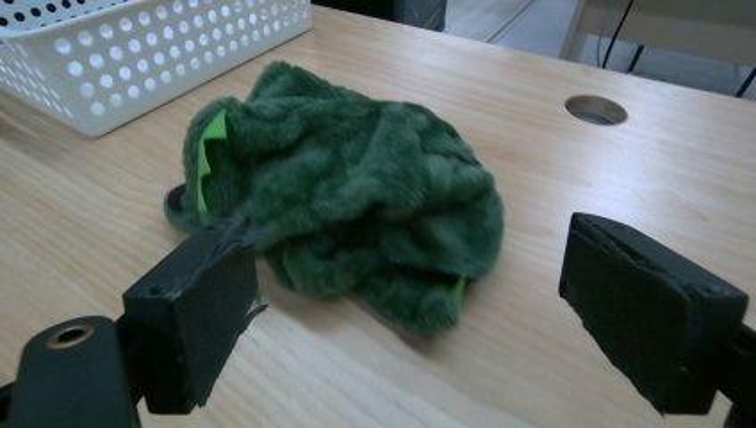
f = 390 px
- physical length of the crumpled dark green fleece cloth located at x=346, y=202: 16.6 centimetres
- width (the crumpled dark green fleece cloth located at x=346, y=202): 10.6 centimetres
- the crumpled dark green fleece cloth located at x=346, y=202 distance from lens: 18.2 centimetres
